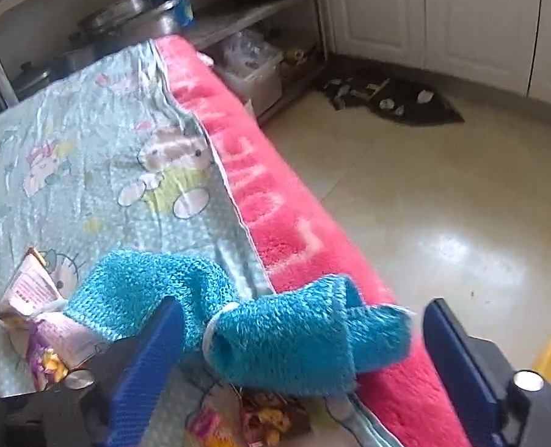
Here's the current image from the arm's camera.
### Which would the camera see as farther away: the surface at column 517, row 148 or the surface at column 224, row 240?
The surface at column 517, row 148.

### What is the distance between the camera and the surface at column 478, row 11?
Roughly 96.4 cm.

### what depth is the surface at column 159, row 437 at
Roughly 16.6 cm.

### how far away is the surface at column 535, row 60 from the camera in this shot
Roughly 94.5 cm.

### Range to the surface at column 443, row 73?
Roughly 123.6 cm.

